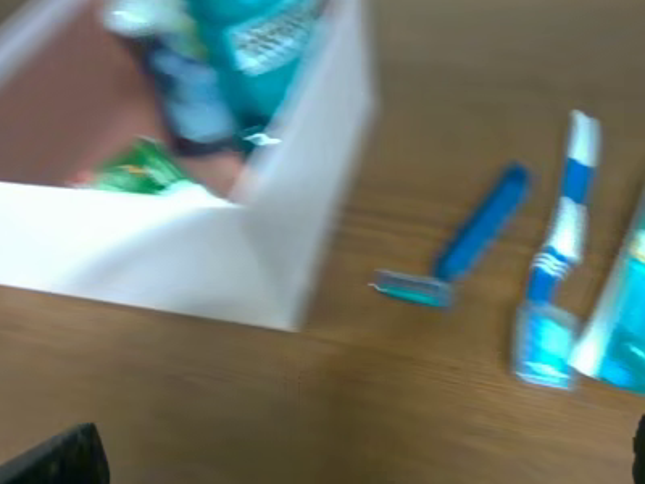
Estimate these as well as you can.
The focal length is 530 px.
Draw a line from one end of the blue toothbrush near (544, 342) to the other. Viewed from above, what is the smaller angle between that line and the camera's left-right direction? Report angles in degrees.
67°

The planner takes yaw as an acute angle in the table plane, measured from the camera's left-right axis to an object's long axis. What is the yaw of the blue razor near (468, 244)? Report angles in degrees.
37°

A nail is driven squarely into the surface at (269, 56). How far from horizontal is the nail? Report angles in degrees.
5°

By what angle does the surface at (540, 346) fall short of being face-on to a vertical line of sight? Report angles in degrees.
8°

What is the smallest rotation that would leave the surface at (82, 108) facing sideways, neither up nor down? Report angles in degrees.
4°

